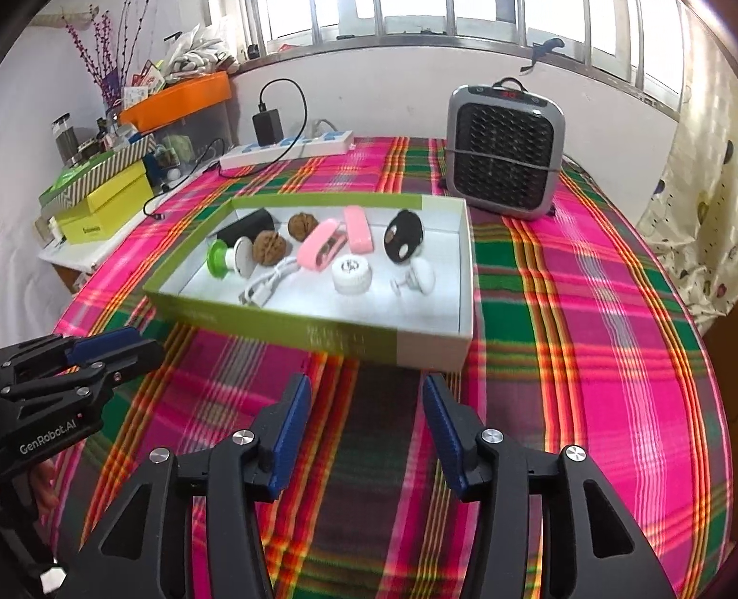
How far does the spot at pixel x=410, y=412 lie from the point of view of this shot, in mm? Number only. 147
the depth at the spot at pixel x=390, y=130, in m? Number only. 0.54
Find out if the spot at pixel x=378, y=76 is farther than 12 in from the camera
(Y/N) Y
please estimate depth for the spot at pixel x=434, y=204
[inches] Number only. 9
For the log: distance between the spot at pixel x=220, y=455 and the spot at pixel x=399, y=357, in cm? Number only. 11
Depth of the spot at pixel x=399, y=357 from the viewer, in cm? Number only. 16
